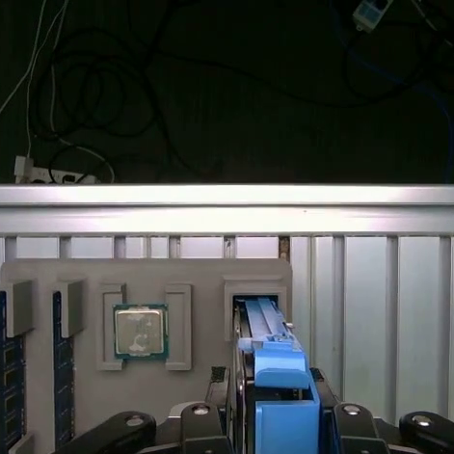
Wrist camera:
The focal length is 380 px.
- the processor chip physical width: 35 millimeters
